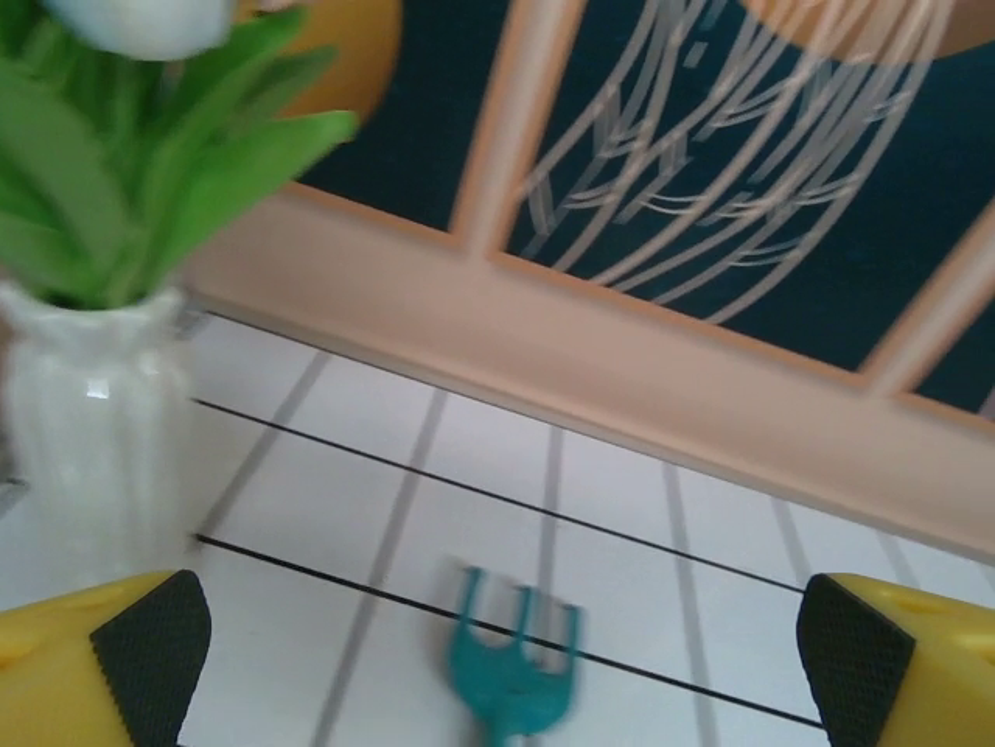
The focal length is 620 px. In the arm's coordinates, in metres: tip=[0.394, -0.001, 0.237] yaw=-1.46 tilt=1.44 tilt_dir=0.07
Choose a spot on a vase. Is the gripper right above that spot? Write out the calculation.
Vase: pixel (98, 382)
Spot straight below the gripper: below the picture
Offset right in the picture ≈ -0.116 m
Offset up in the picture ≈ 0.104 m
Picture right, in the arm's axes = (cos(yaw), sin(yaw)) = (cos(-1.46), sin(-1.46)) = (0.111, -0.994)
Picture up, in the arm's axes = (-sin(yaw), cos(yaw)) = (0.994, 0.111)
Move = offset right × picture right + offset up × picture up = -0.116 × (0.111, -0.994) + 0.104 × (0.994, 0.111) = (0.090, 0.127) m
New position = tip + move = (0.394, -0.001) + (0.090, 0.127) = (0.484, 0.126) m
Distance to move = √(0.090² + 0.127²) = 0.156 m
Lined up (within 0.02 m)? 0.156 ≥ 0.02, so no
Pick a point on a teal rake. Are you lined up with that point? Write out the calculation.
Teal rake: pixel (516, 699)
Spot straight below the gripper: below the picture
Offset right in the picture ≈ 0.072 m
Offset up in the picture ≈ 0.099 m
Picture right, in the arm's axes = (cos(yaw), sin(yaw)) = (cos(-1.46), sin(-1.46)) = (0.111, -0.994)
Picture up, in the arm's axes = (-sin(yaw), cos(yaw)) = (0.994, 0.111)
Move = offset right × picture right + offset up × picture up = 0.072 × (0.111, -0.994) + 0.099 × (0.994, 0.111) = (0.106, -0.061) m
New position = tip + move = (0.394, -0.001) + (0.106, -0.061) = (0.500, -0.062) m
Distance to move = √(0.106² + (-0.061)²) = 0.122 m
Lined up (within 0.02 m)? 0.122 ≥ 0.02, so no
